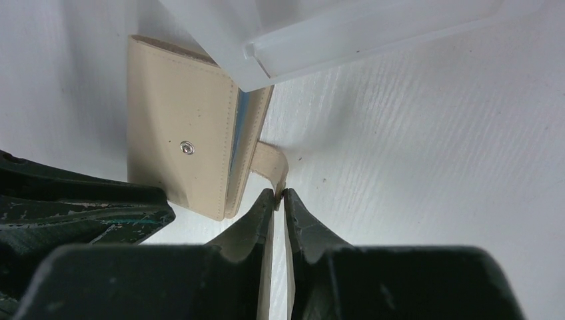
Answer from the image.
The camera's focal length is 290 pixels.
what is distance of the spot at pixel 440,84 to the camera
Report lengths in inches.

5.9 in

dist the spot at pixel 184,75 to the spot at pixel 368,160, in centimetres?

11.7 cm

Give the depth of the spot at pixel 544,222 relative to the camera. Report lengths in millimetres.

172 mm

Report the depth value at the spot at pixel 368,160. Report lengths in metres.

0.175 m

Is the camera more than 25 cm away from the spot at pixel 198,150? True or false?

False

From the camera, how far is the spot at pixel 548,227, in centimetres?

17.3 cm

